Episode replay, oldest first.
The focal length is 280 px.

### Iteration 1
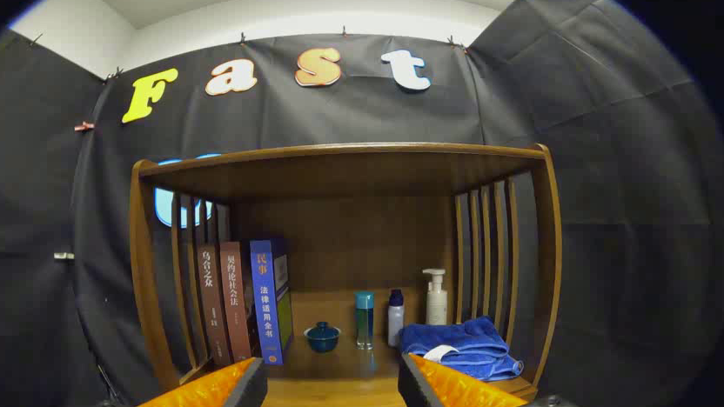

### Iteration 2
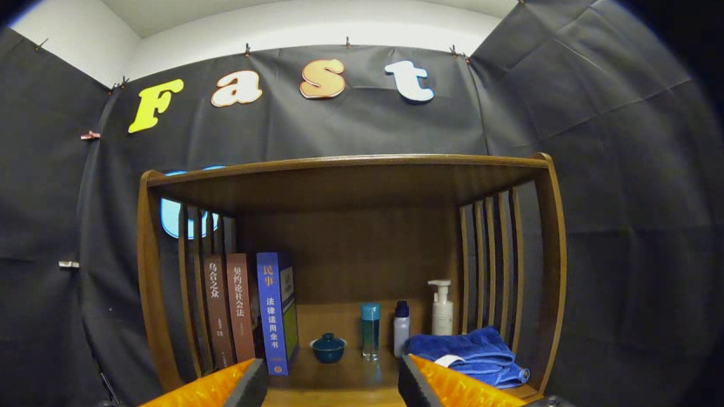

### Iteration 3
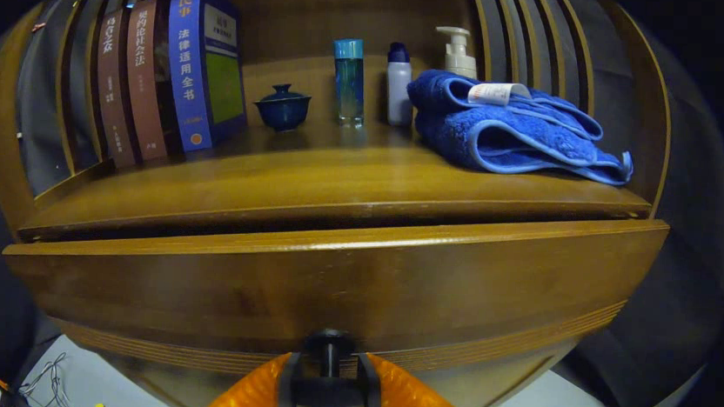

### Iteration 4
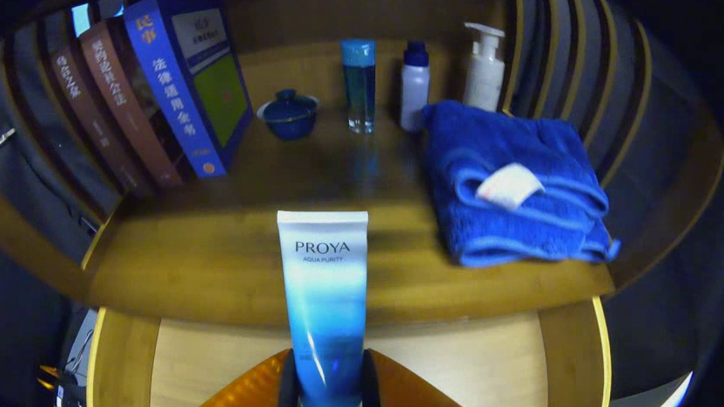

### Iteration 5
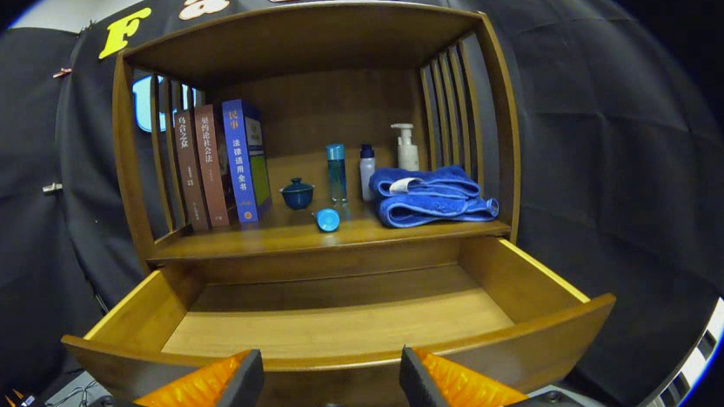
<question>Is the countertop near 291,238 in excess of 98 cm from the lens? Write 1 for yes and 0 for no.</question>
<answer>0</answer>
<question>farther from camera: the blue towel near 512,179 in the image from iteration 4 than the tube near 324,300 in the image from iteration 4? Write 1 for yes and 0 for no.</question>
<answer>1</answer>
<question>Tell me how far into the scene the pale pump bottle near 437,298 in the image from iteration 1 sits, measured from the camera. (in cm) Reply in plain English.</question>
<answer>53.4 cm, roughly.</answer>
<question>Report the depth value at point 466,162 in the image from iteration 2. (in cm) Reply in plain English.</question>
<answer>It's roughly 30.5 cm from the lens.</answer>
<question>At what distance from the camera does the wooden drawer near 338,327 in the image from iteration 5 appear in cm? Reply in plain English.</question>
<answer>About 34.1 cm from the camera.</answer>
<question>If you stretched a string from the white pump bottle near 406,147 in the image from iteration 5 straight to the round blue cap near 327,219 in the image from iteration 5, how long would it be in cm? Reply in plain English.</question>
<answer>The distance is about 27.8 cm.</answer>
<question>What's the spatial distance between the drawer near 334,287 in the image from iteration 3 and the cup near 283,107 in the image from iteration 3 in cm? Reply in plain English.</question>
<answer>It comes to 29.3 cm.</answer>
